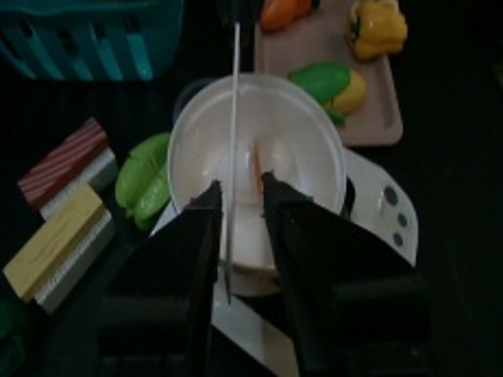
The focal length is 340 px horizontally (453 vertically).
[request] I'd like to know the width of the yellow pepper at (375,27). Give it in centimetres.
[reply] I'd put it at 5.8 cm.
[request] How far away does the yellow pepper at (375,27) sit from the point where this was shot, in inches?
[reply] About 14.0 in.
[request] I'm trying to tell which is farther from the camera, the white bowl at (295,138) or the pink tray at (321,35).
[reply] It's the pink tray.
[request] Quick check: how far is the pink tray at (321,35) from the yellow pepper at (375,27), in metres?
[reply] Approximately 0.069 m.
